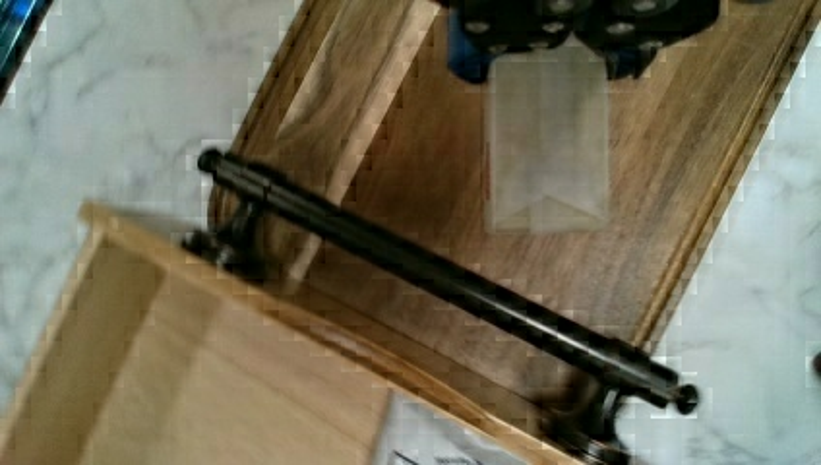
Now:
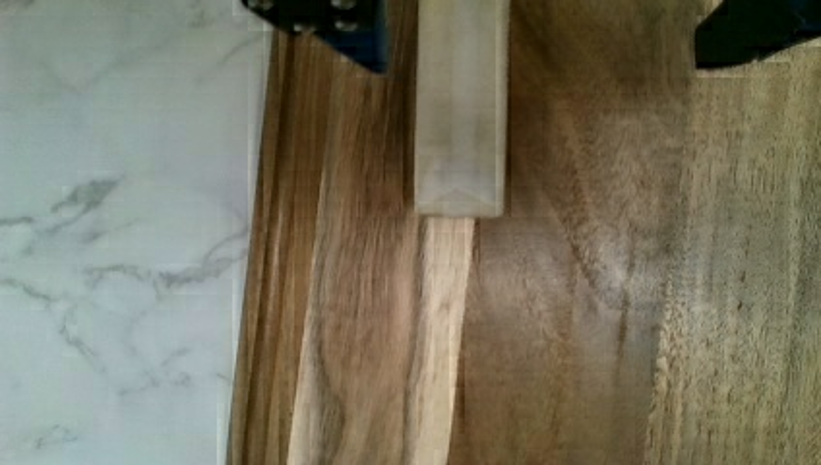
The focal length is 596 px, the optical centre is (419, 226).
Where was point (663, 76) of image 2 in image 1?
out of view
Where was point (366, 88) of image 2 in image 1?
out of view
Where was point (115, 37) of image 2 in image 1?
out of view
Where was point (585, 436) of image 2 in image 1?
[455, 137]
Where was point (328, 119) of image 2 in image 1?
out of view
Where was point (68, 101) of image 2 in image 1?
out of view
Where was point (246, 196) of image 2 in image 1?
out of view
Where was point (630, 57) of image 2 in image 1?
out of view
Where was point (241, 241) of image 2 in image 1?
out of view
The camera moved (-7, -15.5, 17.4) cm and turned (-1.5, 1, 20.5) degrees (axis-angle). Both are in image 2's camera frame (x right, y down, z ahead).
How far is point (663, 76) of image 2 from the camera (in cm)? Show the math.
In image 1: out of view, so can't triangulate
Depth: about 22.2 cm
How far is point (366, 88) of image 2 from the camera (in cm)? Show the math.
In image 1: out of view, so can't triangulate
Depth: about 24.2 cm
